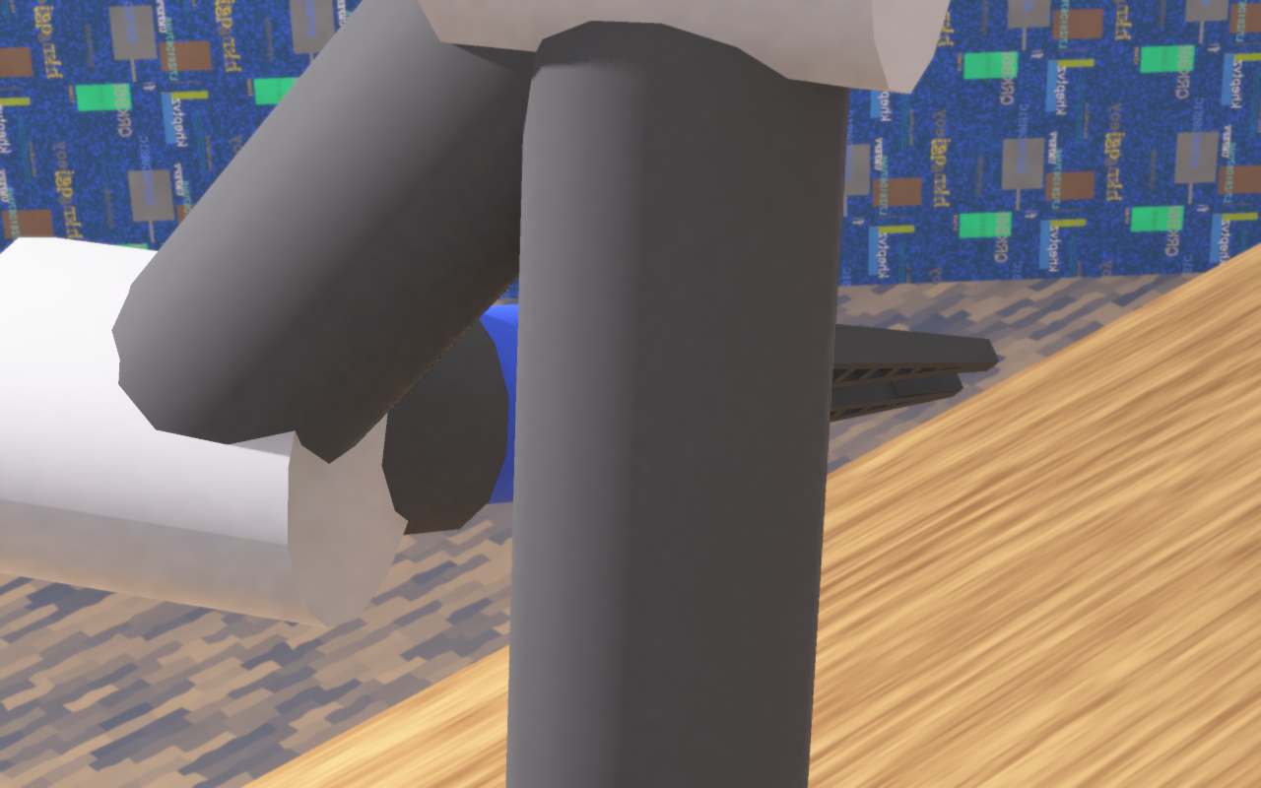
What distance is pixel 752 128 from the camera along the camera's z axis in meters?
0.54

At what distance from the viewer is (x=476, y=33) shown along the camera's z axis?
0.56 m

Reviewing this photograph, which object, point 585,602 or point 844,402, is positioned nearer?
point 585,602

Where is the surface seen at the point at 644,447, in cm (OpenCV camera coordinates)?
(0.3, 1.0, 56.0)

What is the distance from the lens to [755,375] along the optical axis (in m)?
0.56

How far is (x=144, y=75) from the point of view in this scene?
3302 millimetres

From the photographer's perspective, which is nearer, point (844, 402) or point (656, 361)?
point (656, 361)

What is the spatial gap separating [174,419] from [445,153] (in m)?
0.11

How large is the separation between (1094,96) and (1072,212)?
0.14 meters

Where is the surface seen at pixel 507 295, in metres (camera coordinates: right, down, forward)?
(-0.138, -0.110, 3.444)

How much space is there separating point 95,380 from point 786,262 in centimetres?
18.0

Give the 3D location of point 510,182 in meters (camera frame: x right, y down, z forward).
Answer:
(-0.023, -0.040, 0.583)

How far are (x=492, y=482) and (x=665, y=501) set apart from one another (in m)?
0.17

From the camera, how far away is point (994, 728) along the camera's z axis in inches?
46.51

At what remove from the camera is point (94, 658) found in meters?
2.83

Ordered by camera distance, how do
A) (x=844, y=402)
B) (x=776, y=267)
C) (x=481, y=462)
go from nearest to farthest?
(x=776, y=267)
(x=481, y=462)
(x=844, y=402)

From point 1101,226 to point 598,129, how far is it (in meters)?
2.93

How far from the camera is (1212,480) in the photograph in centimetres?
134.1

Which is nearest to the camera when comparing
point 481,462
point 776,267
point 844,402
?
point 776,267

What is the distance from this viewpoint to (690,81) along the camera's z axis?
539 mm

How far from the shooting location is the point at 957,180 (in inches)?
133.54

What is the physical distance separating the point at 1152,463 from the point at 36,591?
177.5cm

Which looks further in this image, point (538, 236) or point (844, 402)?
point (844, 402)
